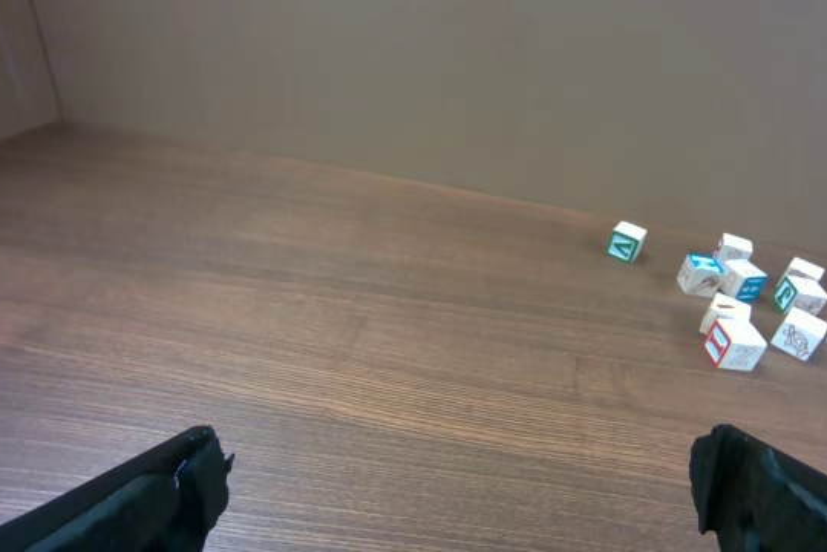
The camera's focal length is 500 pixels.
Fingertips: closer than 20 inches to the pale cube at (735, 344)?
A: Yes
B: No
A

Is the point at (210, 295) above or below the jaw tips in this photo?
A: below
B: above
B

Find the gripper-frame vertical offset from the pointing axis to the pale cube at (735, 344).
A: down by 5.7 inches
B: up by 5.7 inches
A

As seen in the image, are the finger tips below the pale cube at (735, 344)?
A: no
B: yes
B

